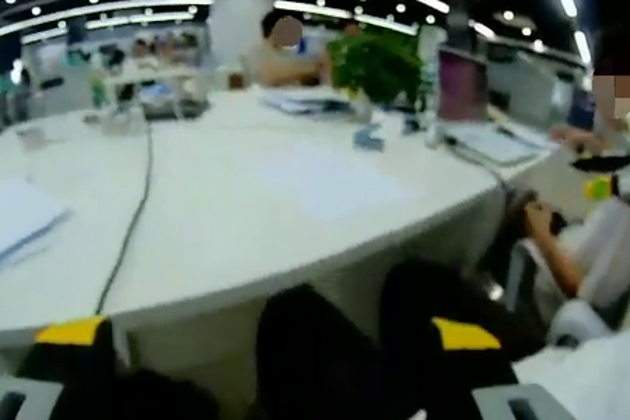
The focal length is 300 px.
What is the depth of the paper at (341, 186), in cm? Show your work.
Physical size ~ 22.9 cm
Edge pixels: (263, 169), (401, 200)
Size in pixels = sqrt((401 - 263)**2 + (200 - 169)**2) = 141 px
Distance = focal length * physical size / size in pixels = 300 * 22.9 / 141 = 48.7 cm
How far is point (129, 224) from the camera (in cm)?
31.9
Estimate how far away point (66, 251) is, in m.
0.270
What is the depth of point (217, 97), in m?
1.215
